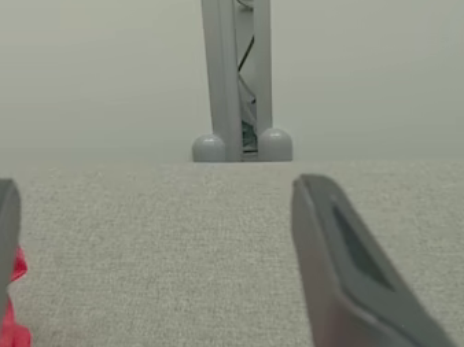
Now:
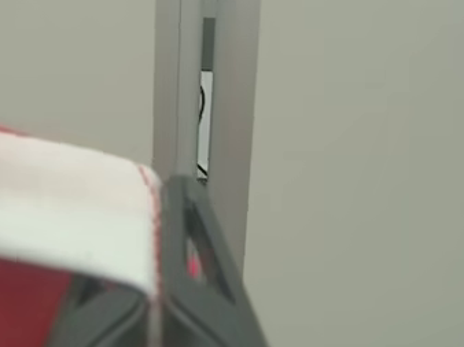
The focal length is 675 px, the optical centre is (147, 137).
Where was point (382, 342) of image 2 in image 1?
out of view
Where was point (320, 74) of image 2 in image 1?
out of view
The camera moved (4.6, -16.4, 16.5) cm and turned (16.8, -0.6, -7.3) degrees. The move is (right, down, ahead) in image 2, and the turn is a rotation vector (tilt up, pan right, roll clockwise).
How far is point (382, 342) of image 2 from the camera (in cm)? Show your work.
Match in image 1: out of view, so can't triangulate
Depth ~ 51.7 cm
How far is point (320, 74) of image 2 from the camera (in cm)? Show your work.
Match in image 1: out of view, so can't triangulate
Depth ~ 49.2 cm
